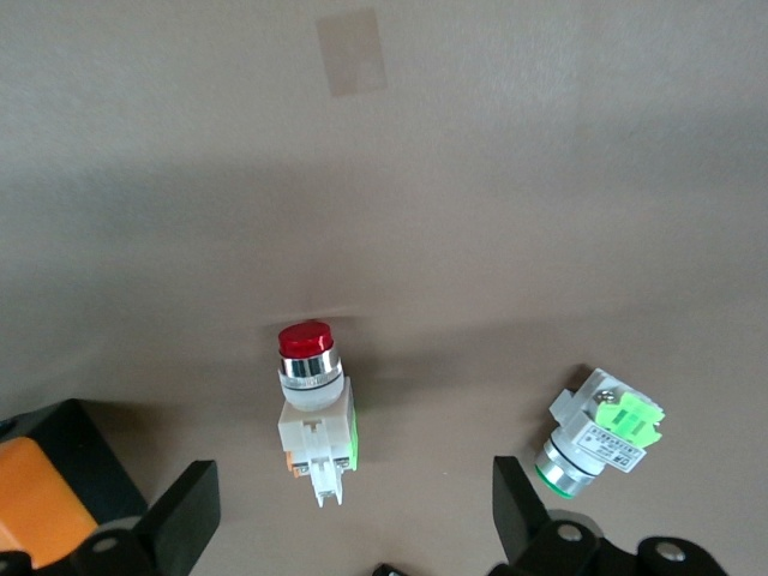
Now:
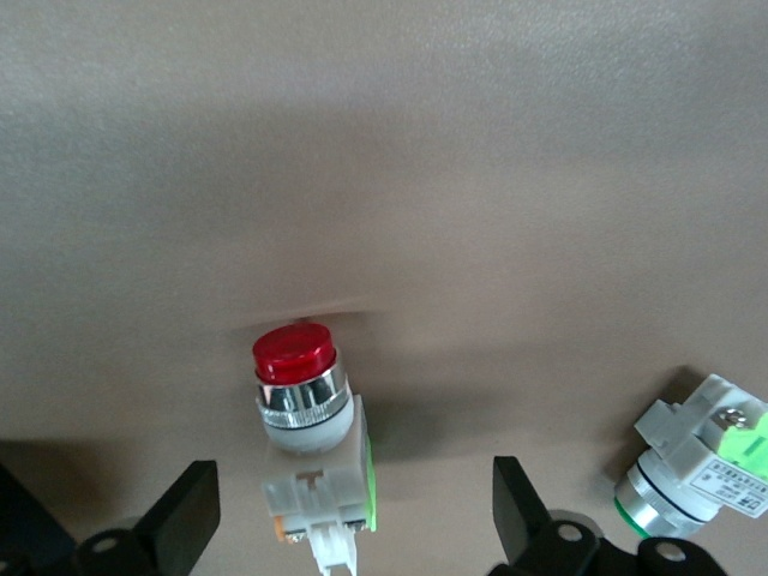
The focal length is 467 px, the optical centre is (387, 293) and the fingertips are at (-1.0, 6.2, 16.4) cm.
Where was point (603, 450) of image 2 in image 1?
[527, 426]
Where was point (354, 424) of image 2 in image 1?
[344, 391]
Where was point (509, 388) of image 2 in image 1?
[456, 375]
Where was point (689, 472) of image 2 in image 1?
[576, 434]
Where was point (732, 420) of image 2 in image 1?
[605, 398]
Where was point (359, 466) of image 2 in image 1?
[346, 418]
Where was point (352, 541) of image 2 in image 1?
[339, 477]
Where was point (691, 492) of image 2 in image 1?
[580, 451]
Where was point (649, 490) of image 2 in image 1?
[556, 454]
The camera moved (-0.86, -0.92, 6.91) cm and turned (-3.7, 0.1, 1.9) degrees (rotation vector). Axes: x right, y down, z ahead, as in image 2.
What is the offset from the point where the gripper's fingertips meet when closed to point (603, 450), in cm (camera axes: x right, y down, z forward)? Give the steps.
Match in image 1: (527, 426)
Lens distortion: small
Corrected for the turn = (527, 426) rotated by (3.7, -0.1, -1.9) degrees = (528, 389)
Shift in x = 528 - 603 = -75 px
Pixels from centre = 528 - 387 = 141 px
Depth = (focal length · move right - pixels from centre · move ahead) / shift = (467 · (-0.86) - 141 · 6.91) / (-75) = (-401.62 - 974.31) / (-75) = -1375.93 / (-75) = 18.3 cm
Right of the camera = (x - centre x) · depth / focal length = (603 - 387) · 18.3 / 467 = 8.5 cm
Down from the camera = (y - centre y) · depth / focal length = (450 - 293) · 18.3 / 467 = 6.2 cm
Offset = (right, down, depth) - fingertips = (8.5, 6.2, 18.3) - (-1.0, 6.2, 16.4) = (9.5, 0.0, 1.9) cm
Between the fingers? no
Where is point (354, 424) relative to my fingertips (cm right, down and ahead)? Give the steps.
Match in image 1: (344, 391)
Lens distortion: small
Corrected for the turn = (344, 391) rotated by (3.7, -0.1, -1.9) degrees = (346, 361)
Shift in y = 361 - 424 = -63 px
Pixels from centre = 361 - 293 = 68 px
Depth = (focal length · move down - pixels from centre · move ahead) / shift = (467 · (-0.92) - 68 · 6.91) / (-63) = (-429.64 - 469.88) / (-63) = -899.52 / (-63) = 14.3 cm
Right of the camera = (x - centre x) · depth / focal length = (354 - 387) · 14.3 / 467 = -1.0 cm
Down from the camera = (y - centre y) · depth / focal length = (424 - 293) · 14.3 / 467 = 4.0 cm
Offset = (right, down, depth) - fingertips = (-1.0, 4.0, 14.3) - (-1.0, 6.2, 16.4) = (0.0, -2.2, -2.1) cm
Between the fingers? no
